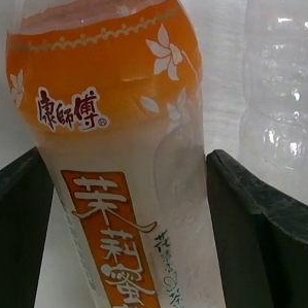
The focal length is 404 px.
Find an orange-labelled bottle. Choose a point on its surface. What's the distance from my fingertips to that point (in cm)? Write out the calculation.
Where the fingertips would meet: at (132, 157), depth: about 14.9 cm
Orange-labelled bottle: at (104, 67), depth: about 10.4 cm
Ahead = object depth - fingertip depth = 10.4 - 14.9 = -4.5 cm
Right of the fingertips: about -0.5 cm
Down from the fingertips: about -2.8 cm
Straight-line distance = sqrt(ahead^2 + right^2 + down^2) = sqrt((-4.5)^2 + (-0.5)^2 + (-2.8)^2) = 5.3 cm
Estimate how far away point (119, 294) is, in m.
0.140
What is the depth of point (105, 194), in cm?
12.1
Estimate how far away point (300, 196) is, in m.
0.183
